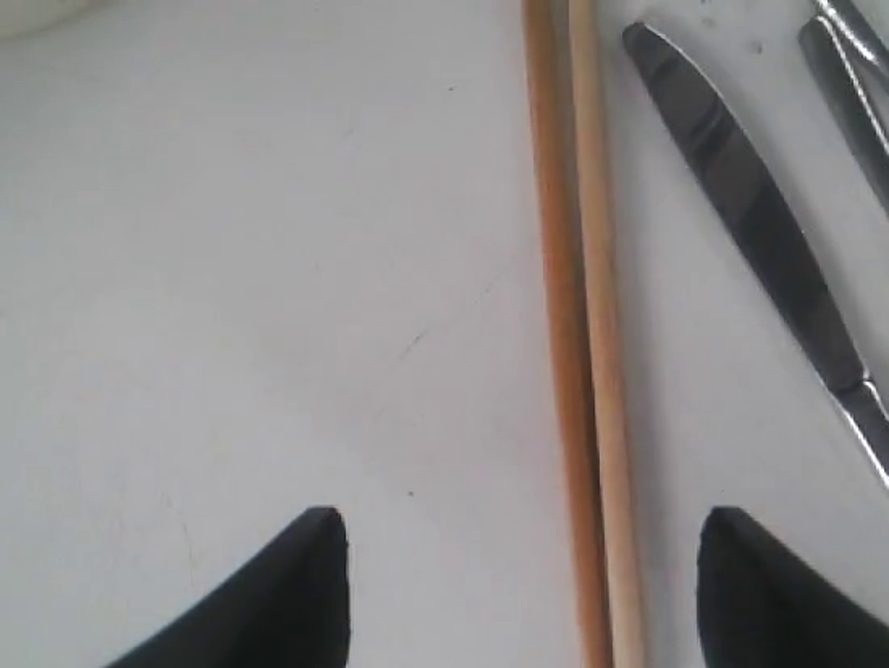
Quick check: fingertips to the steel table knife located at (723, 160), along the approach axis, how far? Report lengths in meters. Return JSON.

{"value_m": 0.102}

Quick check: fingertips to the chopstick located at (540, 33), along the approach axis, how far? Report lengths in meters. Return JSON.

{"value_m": 0.116}

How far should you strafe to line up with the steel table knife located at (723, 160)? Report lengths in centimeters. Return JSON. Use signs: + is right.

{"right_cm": 5.0}

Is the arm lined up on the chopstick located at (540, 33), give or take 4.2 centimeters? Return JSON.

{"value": false}

